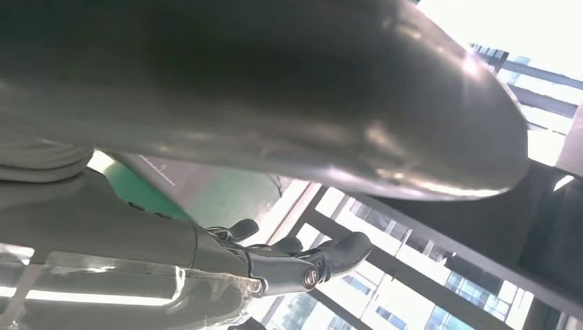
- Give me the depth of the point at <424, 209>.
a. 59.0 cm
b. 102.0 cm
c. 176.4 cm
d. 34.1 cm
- d.
